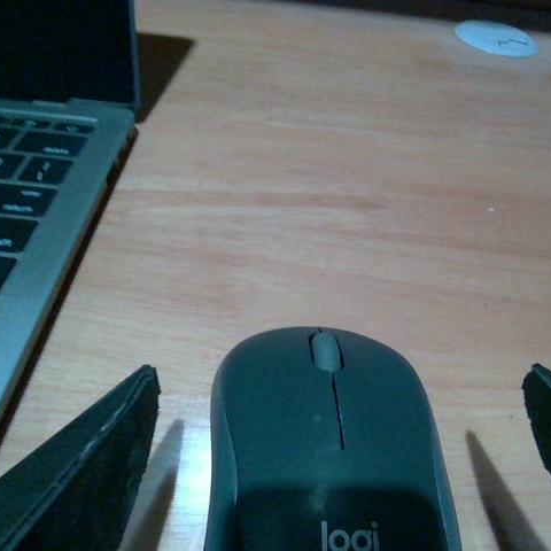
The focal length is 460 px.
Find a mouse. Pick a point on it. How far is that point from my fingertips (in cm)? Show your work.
Where the fingertips would meet: pixel (335, 383), depth ≈ 10.0 cm
Mouse: pixel (326, 452), depth ≈ 10.0 cm
Forward = object depth − fingertip depth = 10.0 − 10.0 = 0.0 cm
Right of the fingertips ≈ -0.2 cm
Down from the fingertips ≈ 1.5 cm
Total distance = √(forward² + right² + down²) = √(0.0² + (-0.2)² + 1.5²) = 1.5 cm
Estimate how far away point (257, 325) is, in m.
0.166
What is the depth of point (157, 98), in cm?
27.7
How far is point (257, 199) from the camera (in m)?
0.218
